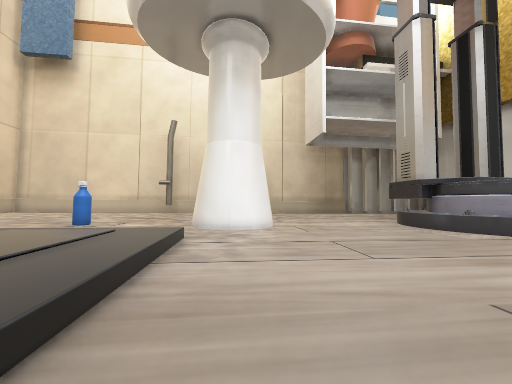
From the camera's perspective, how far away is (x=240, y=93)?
630mm

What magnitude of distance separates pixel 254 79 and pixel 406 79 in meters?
0.586

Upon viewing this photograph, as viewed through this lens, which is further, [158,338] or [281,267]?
[281,267]

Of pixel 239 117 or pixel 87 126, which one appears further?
pixel 87 126

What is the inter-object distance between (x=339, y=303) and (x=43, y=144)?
1.761 metres

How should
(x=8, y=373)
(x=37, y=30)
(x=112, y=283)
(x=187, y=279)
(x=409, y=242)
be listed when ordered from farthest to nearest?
1. (x=37, y=30)
2. (x=409, y=242)
3. (x=187, y=279)
4. (x=112, y=283)
5. (x=8, y=373)

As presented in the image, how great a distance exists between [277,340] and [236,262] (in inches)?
6.03

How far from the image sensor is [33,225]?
0.623 meters

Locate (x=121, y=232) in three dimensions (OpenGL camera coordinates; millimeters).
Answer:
(-221, -67, -356)

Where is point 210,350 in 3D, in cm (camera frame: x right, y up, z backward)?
(-2.3, -7.9, -10.8)

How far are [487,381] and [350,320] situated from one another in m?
0.060

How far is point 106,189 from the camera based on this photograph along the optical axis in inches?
51.30

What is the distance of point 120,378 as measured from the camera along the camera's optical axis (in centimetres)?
9.1

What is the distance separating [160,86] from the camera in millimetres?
1365

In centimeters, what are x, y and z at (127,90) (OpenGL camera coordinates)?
(-79.7, 62.9, -134.2)

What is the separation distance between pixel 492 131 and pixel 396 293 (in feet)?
3.269

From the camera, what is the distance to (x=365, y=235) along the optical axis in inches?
19.53

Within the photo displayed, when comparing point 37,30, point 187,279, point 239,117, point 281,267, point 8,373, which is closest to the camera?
point 8,373

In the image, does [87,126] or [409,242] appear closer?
[409,242]

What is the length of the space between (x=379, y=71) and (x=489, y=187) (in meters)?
0.740

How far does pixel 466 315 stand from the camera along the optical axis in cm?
14.5

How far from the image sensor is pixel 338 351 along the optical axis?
10.9 cm

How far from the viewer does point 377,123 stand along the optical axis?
3.516 feet
